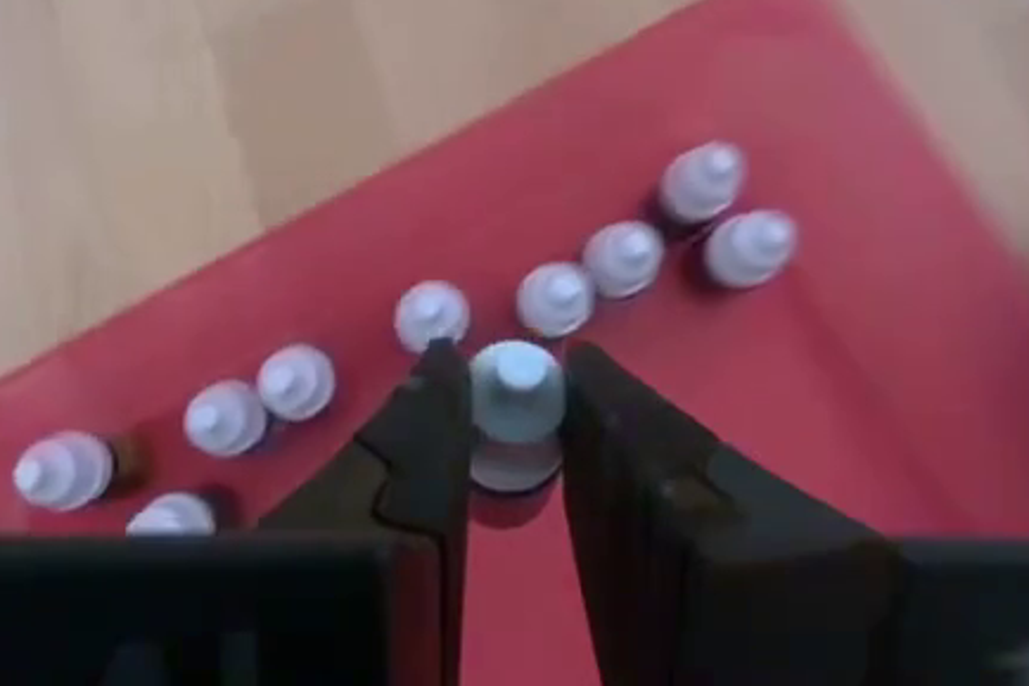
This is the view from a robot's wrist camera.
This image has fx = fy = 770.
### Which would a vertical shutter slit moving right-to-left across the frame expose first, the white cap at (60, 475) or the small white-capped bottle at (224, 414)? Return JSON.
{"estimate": "the small white-capped bottle"}

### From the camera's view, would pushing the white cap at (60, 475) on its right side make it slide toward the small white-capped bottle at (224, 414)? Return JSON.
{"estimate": "no"}

